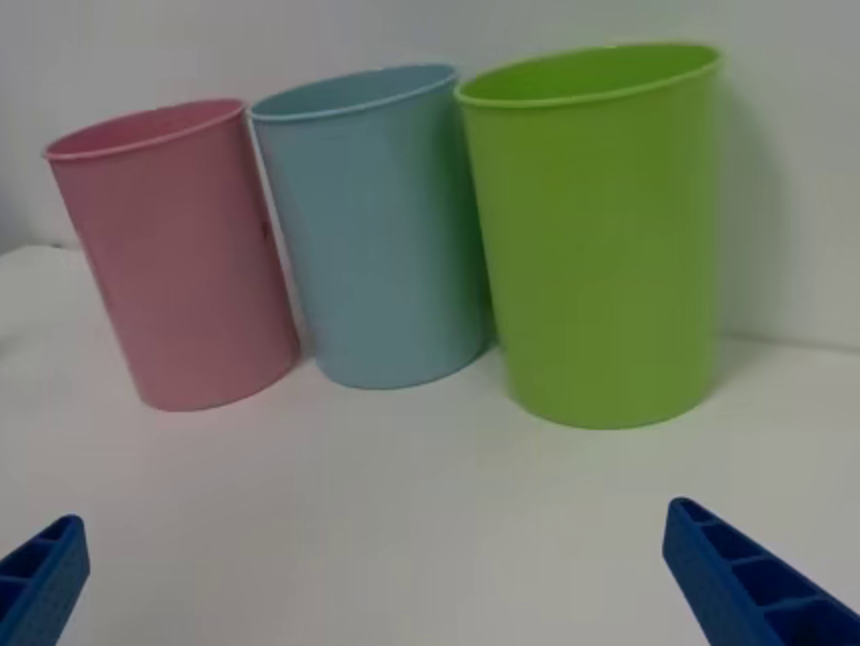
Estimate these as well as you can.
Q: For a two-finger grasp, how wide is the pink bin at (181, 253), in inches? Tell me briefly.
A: Just about 5.7 inches.
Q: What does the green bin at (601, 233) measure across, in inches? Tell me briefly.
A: Around 5.4 inches, I'd say.
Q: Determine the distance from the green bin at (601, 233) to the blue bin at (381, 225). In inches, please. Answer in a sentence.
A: It's about 6.2 inches.
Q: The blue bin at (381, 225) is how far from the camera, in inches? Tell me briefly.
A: Depth: 21.3 inches.
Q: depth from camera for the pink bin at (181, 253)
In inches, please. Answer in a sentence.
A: It's roughly 23.5 inches from the lens.
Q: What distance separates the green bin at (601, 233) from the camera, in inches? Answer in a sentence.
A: The camera is 17.4 inches from the green bin at (601, 233).
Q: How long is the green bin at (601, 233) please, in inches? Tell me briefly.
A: Around 10.0 inches long.
